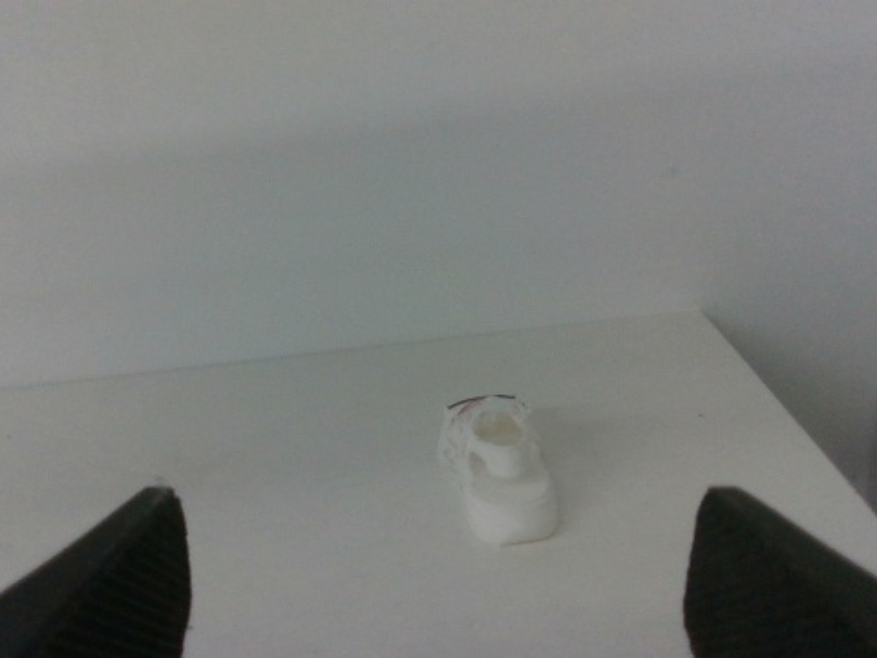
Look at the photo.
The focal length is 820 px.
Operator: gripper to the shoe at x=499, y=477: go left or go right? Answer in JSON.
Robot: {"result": "right"}
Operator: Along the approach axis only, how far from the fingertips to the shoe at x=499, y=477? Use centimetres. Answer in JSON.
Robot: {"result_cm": 26.7}
